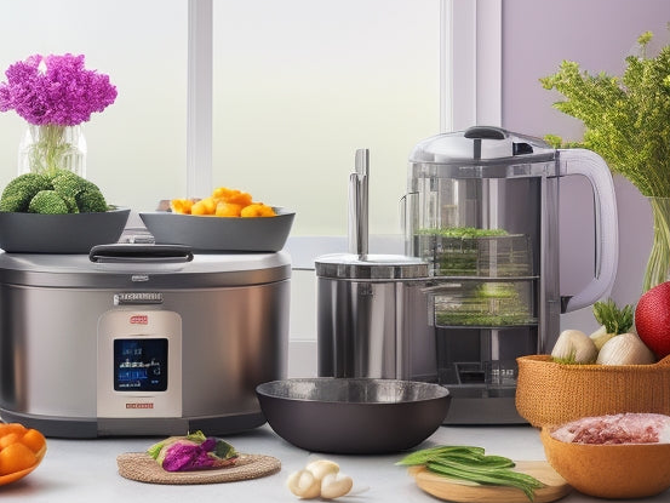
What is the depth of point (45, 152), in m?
1.85
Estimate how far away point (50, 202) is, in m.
1.64
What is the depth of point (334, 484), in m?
1.28
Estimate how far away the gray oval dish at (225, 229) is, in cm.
164.9
